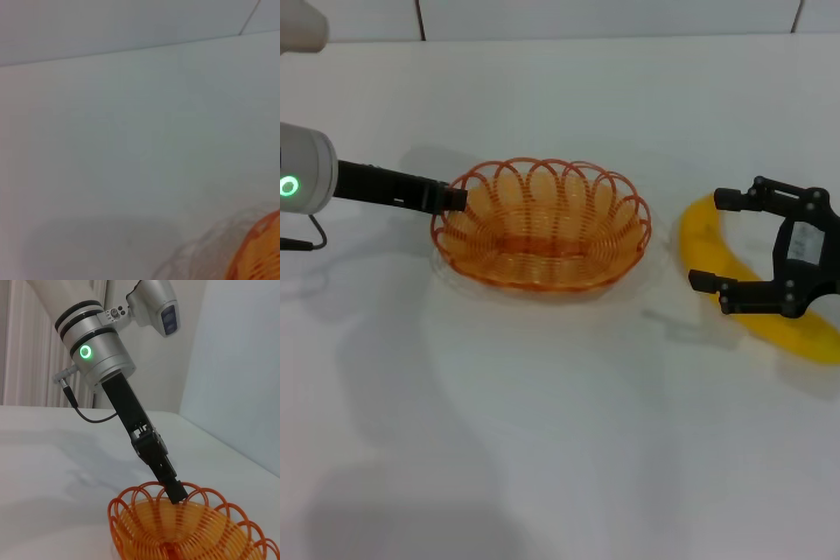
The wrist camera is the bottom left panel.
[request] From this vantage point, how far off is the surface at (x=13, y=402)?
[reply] 195.0 cm
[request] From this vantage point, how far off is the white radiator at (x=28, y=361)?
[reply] 196.2 cm
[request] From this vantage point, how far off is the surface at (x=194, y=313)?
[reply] 125.6 cm
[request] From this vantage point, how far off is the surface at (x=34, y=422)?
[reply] 67.4 cm
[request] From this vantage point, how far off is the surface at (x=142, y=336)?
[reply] 162.1 cm
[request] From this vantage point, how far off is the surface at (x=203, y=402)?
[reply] 83.4 cm
